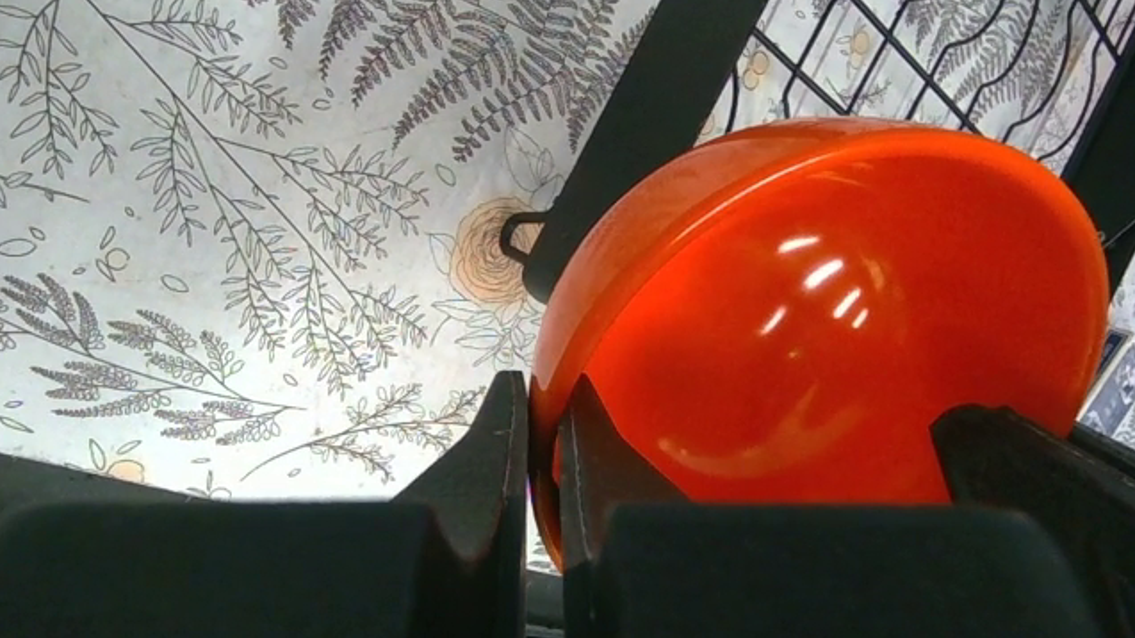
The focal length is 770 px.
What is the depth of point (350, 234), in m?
0.246
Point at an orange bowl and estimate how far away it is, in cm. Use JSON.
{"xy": [834, 282], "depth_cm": 16.9}
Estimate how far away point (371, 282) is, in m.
0.253
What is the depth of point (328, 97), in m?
0.232
